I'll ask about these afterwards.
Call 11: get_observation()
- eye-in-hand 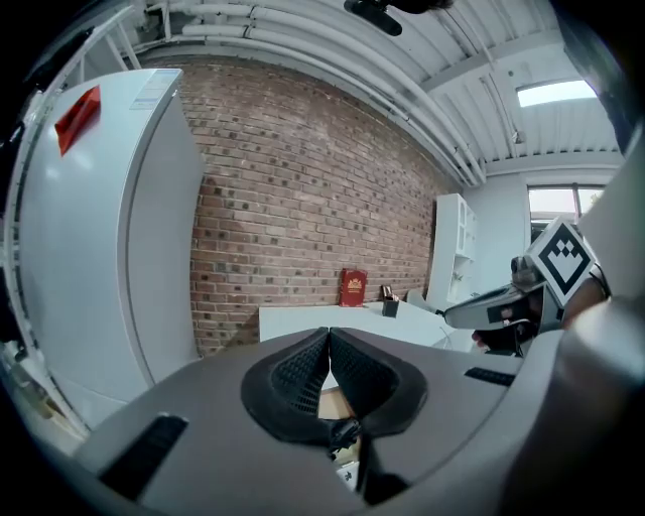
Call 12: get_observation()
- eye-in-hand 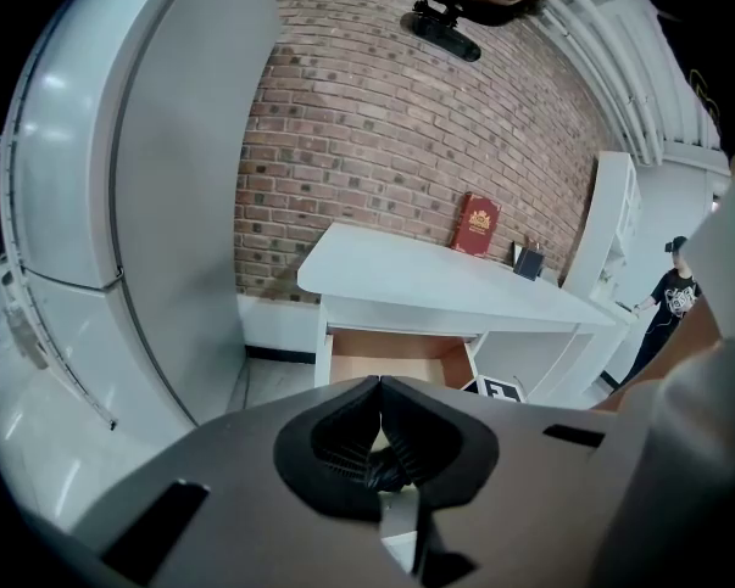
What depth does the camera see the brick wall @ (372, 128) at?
The camera is 57.9 cm from the brick wall @ (372, 128).
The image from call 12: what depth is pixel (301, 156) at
It's about 60.3 cm away.
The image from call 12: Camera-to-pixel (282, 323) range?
It's roughly 88.5 cm from the lens.
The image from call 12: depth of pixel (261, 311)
Somewhere near 84.8 cm.
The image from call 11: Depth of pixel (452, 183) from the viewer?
It's 176.5 cm away.
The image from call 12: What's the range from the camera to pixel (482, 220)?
71.6 cm.
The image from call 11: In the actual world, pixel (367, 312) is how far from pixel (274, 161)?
About 112.6 cm apart.
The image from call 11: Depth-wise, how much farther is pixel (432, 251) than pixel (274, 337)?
Depth difference is 100.3 cm.
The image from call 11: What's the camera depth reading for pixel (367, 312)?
Looks like 98.2 cm.
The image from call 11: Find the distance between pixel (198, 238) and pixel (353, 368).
About 92.0 cm, straight-line.
